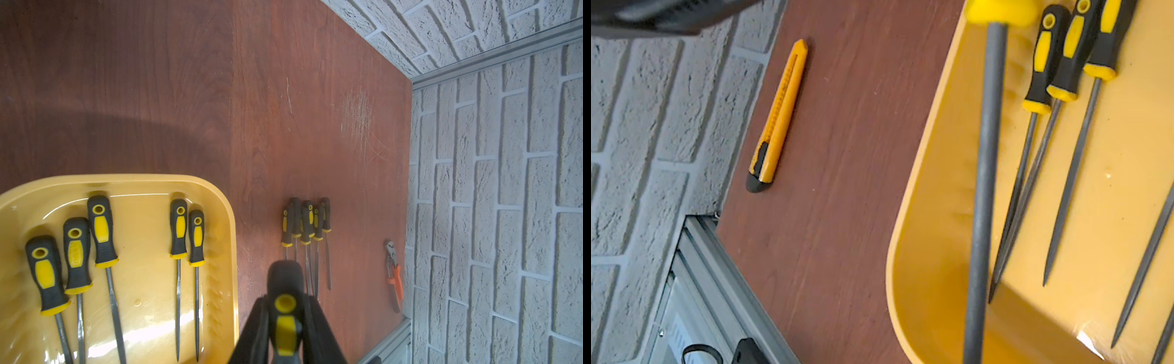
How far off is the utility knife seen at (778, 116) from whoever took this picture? 515 millimeters
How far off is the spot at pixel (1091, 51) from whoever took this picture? 252 millimeters
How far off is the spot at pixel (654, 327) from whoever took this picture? 720 millimeters
